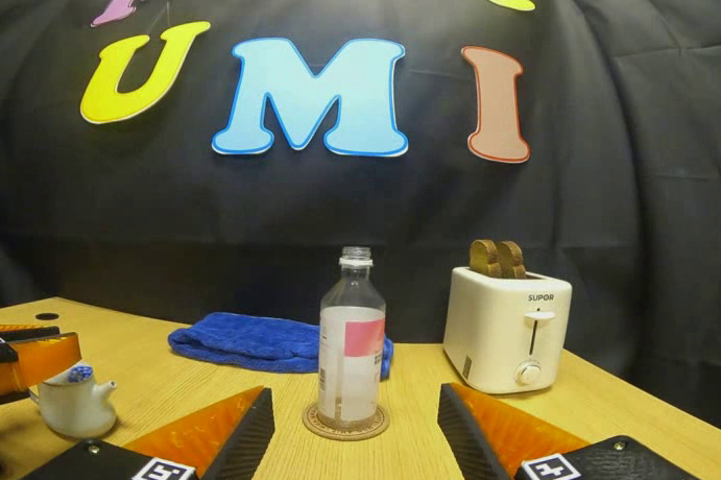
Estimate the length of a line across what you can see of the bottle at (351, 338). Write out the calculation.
Actual span ≈ 5.6 cm
Edge pixels: (319, 337), (383, 340)
Span in pixels = √((383 − 319)² + (340 − 337)²) = 64 px
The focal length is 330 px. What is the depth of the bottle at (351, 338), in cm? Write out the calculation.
Distance = focal length × actual span ÷ span in pixels = 330 × 5.6 ÷ 64 = 28.9 cm
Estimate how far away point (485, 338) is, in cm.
35.2
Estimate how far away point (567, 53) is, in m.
0.579
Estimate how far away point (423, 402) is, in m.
0.349
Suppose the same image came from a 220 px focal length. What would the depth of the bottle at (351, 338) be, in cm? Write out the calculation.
Distance = focal length × actual span ÷ span in pixels = 220 × 5.6 ÷ 64 = 19.2 cm
